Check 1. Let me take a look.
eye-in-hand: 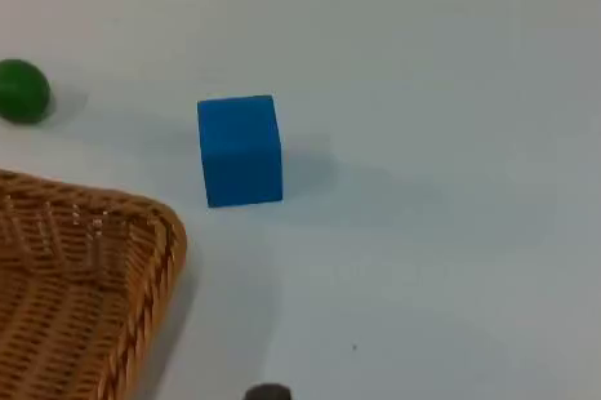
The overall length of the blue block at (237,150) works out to 7.0 cm.
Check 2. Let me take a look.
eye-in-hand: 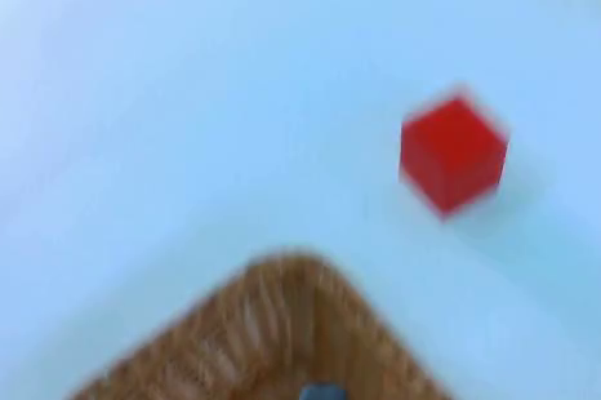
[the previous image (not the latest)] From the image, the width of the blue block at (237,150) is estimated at 4.9 cm.
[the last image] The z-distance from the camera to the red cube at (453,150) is 47.4 cm.
